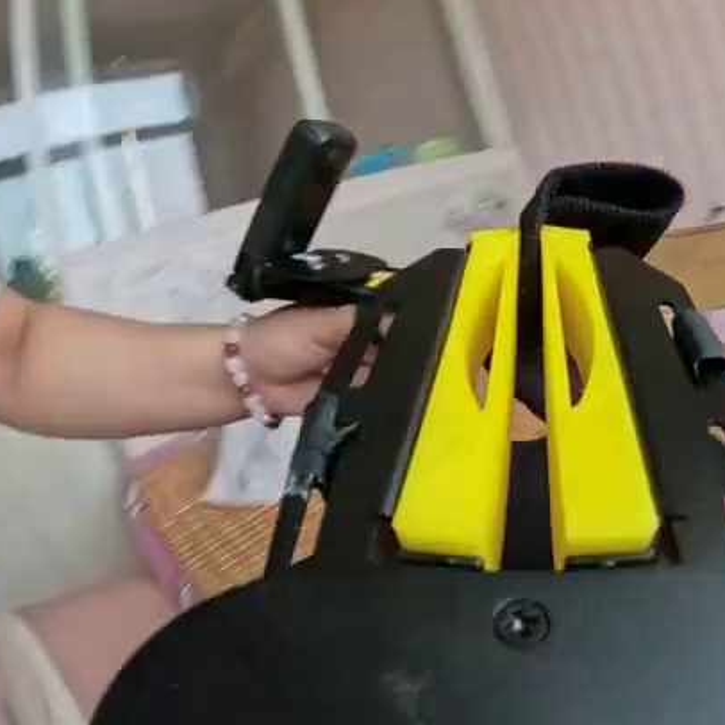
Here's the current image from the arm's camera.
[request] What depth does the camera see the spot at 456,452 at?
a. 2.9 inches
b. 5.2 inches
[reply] a. 2.9 inches
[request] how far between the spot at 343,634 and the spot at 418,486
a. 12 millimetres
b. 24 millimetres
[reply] b. 24 millimetres
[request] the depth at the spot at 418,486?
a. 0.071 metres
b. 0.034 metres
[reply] a. 0.071 metres
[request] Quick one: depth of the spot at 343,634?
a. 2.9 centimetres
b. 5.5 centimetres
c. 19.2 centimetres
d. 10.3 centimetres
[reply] b. 5.5 centimetres
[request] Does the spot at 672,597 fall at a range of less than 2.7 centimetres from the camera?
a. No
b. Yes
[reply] a. No
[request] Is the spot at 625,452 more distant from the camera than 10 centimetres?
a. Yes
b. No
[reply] b. No
